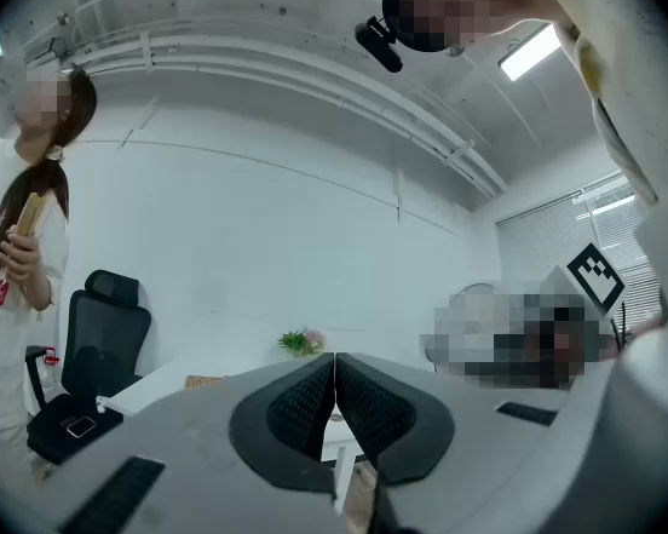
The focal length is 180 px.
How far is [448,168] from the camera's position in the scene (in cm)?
215.8

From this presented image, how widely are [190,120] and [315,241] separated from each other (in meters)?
1.470

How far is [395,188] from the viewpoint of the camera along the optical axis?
1617 millimetres

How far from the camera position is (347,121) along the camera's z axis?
160.4 centimetres

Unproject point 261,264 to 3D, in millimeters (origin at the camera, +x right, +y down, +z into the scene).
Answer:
(-436, -14, 1061)

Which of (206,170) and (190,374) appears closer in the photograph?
(190,374)

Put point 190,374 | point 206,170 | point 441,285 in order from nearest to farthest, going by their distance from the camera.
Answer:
1. point 190,374
2. point 206,170
3. point 441,285

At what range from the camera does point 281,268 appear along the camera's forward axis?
1.101m

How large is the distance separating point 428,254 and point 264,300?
1.448 metres

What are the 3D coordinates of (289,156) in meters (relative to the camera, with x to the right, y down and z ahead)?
(-0.341, -0.857, 1.268)

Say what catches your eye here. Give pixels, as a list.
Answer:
- black office chair (91,355)

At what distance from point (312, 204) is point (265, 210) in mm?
336

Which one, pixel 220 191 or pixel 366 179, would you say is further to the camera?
pixel 366 179

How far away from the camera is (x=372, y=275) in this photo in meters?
1.325

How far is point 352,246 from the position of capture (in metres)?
1.313

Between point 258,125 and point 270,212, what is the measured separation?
0.845 m

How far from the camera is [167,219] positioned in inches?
34.65

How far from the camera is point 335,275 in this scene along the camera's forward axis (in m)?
1.221
